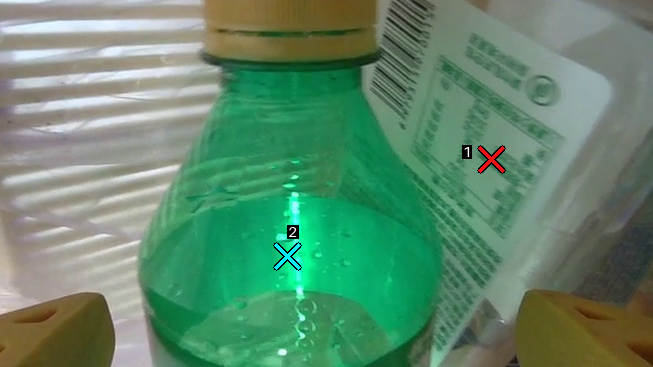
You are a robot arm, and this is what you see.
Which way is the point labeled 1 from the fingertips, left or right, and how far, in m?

right: 0.032

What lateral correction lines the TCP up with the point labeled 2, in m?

left: 0.005

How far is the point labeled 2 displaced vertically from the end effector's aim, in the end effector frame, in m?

up: 0.021

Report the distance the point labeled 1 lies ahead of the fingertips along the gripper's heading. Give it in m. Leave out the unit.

0.007

